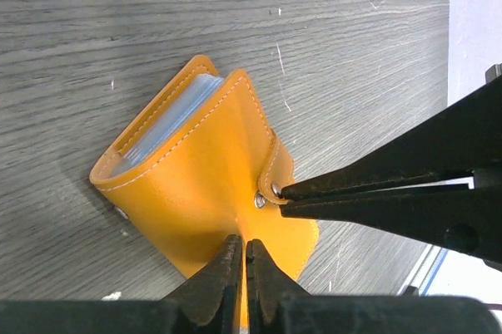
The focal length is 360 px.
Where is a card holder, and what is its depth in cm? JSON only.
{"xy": [187, 193], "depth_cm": 12.6}
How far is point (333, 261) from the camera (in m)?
0.280
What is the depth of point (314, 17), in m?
0.222
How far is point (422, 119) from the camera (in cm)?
41.0
